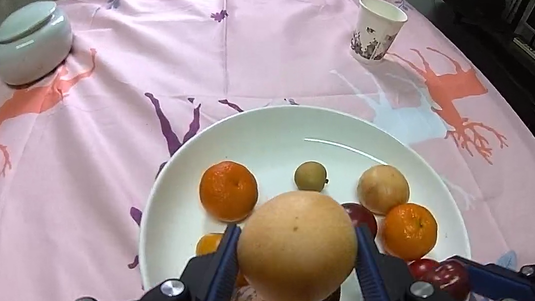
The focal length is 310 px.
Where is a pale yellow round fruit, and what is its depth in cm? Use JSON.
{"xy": [297, 244], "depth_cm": 9.6}
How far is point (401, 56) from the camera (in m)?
0.450
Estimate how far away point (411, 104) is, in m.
0.372
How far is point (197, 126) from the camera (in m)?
0.296
